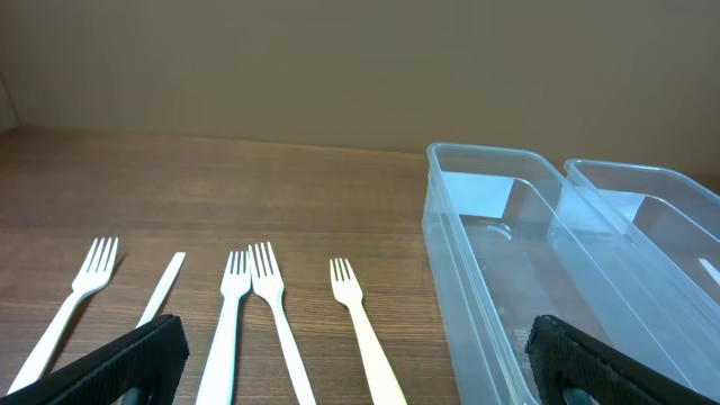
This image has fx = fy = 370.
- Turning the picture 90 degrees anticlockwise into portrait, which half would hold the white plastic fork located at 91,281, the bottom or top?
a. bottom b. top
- a
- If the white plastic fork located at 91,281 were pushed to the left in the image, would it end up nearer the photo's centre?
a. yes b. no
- b
